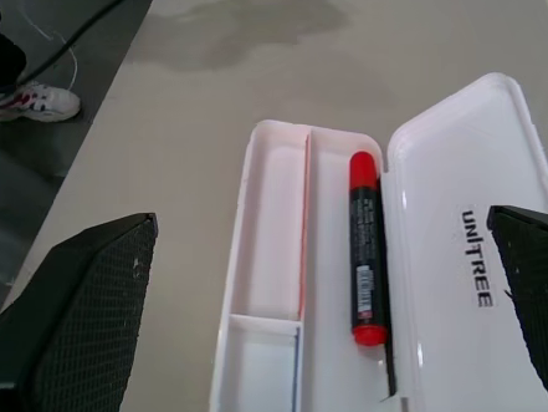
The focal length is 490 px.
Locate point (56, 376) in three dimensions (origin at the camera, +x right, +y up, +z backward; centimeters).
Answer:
(-2.7, -2.1, -6.2)

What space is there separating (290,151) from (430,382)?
6.38 inches

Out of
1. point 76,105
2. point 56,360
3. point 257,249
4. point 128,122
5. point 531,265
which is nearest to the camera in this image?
point 56,360

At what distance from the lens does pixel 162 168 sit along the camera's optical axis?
0.311 metres

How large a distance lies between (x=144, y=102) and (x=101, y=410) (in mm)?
294

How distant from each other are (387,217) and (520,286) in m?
0.191

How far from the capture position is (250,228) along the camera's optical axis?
0.285m

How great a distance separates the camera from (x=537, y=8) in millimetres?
461

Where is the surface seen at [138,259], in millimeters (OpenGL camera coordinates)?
(-25, -10, -93)

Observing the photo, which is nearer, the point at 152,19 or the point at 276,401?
the point at 276,401

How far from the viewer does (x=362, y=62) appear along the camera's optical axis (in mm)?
387

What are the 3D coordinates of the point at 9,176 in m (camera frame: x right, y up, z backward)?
(-0.236, 0.027, -0.440)

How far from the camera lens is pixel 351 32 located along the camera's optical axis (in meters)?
0.408

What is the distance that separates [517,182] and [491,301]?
0.059 m

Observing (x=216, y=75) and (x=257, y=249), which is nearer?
(x=257, y=249)

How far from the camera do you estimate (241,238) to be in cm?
27.4

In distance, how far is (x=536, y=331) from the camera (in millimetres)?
85

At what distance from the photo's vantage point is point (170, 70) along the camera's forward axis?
0.362 meters

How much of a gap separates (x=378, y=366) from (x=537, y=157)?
12.8 cm

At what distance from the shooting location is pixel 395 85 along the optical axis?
1.234 feet

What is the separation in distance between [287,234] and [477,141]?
0.385 ft

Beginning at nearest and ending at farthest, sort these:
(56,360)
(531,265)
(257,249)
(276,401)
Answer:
1. (56,360)
2. (531,265)
3. (276,401)
4. (257,249)

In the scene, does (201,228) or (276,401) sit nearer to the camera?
(276,401)
